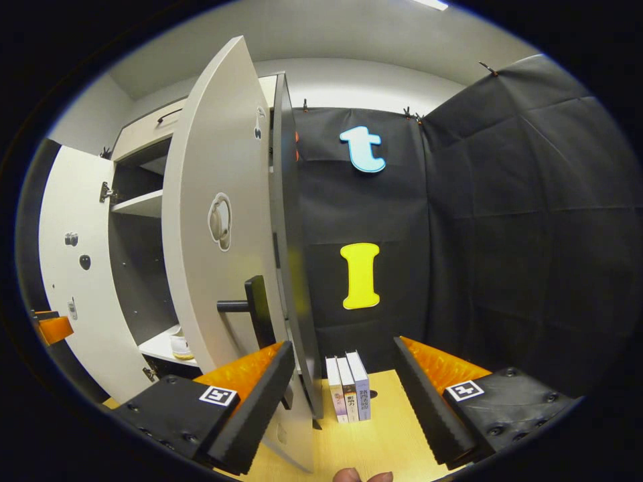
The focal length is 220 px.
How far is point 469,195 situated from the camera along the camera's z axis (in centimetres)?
67.8

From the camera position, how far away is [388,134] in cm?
96.6

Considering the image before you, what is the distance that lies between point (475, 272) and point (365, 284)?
0.472 m

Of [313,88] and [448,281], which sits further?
[313,88]

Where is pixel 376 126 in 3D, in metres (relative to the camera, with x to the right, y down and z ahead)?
(0.280, -0.690, 0.964)

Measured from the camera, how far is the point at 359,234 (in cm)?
91.7

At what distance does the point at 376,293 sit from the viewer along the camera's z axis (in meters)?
0.915

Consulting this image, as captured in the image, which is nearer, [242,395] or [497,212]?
[242,395]

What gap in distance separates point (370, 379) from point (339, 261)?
0.591 meters

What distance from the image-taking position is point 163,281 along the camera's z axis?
0.607 metres

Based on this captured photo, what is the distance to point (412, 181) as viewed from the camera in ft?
3.113

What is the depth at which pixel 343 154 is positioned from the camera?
928 mm

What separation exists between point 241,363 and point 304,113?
1173 millimetres

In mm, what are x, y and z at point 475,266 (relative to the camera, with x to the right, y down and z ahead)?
(572, 103, 646)

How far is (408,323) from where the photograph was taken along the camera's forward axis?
919 millimetres

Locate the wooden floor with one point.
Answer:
(375,442)

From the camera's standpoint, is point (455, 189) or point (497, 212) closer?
point (497, 212)

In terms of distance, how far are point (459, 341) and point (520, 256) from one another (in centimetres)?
47.8
